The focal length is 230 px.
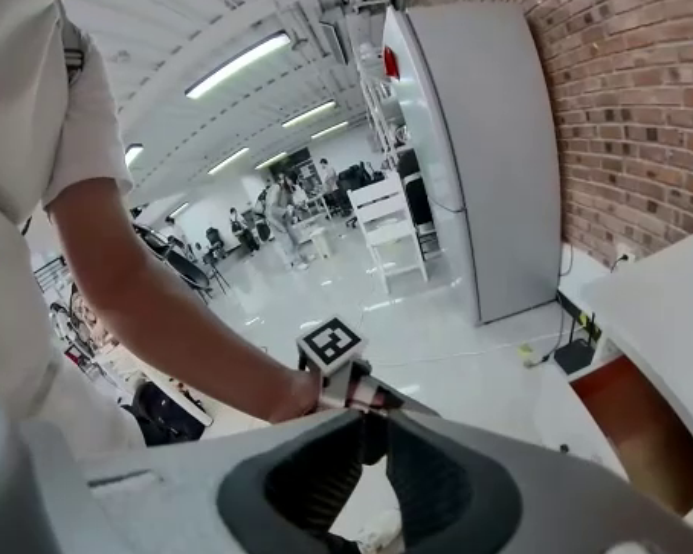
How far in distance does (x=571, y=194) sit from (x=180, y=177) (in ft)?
23.557

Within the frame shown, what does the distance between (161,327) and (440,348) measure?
4.078ft

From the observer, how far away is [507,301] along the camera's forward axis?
1067 millimetres

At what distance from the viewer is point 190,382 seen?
0.755 feet

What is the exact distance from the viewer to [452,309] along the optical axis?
1396 millimetres

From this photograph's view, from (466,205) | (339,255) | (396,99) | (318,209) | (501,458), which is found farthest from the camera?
(318,209)

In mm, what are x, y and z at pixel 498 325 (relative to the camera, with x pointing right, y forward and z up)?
(839, 1109, -262)

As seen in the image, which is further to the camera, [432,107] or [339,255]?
[339,255]

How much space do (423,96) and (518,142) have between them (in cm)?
42.7

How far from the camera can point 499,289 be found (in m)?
1.042

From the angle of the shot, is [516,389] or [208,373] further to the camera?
[516,389]

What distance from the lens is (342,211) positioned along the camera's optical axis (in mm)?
4659

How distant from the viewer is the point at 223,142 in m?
4.780

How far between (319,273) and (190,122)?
4081 millimetres

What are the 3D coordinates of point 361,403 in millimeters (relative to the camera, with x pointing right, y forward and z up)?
(14, 227, -135)

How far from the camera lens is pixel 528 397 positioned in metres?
0.716

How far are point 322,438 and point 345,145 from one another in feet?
18.267

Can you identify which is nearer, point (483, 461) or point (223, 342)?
point (483, 461)

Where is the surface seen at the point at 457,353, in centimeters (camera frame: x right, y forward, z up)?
(57.9, 109.6, -39.9)

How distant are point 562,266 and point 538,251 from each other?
8.59 inches

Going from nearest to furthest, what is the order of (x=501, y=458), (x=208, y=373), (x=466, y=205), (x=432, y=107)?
(x=501, y=458) → (x=208, y=373) → (x=432, y=107) → (x=466, y=205)

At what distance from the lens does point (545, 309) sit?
1.026 metres

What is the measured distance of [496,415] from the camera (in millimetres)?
731
